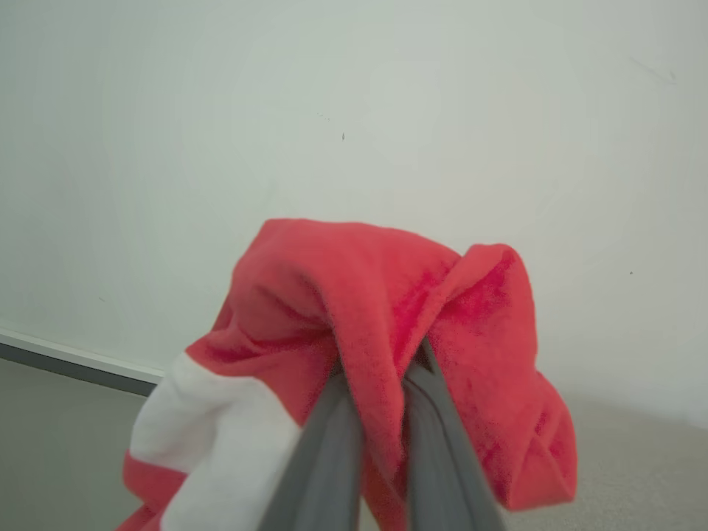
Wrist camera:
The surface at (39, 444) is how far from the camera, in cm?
61.5 centimetres

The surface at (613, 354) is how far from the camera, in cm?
62.6 centimetres

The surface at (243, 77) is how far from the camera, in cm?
53.3 centimetres

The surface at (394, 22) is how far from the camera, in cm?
49.4 centimetres

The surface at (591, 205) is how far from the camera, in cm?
54.6 centimetres

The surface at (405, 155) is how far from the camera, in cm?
54.7 centimetres

